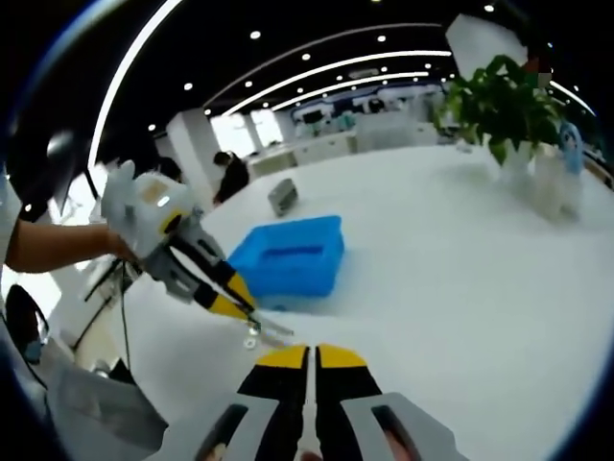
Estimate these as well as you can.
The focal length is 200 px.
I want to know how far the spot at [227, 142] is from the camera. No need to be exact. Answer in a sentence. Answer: The depth of the spot at [227, 142] is 445 centimeters.
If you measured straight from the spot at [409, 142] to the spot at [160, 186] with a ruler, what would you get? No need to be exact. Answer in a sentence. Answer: Going straight from the spot at [409, 142] to the spot at [160, 186] covers 162 centimeters.
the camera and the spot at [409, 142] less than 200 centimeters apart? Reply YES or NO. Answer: YES
